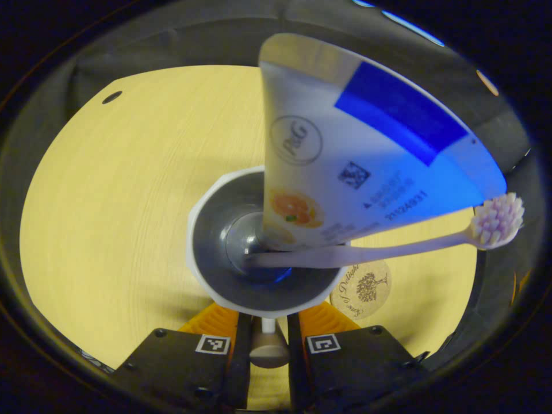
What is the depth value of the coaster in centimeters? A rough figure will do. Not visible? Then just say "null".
21 centimetres.
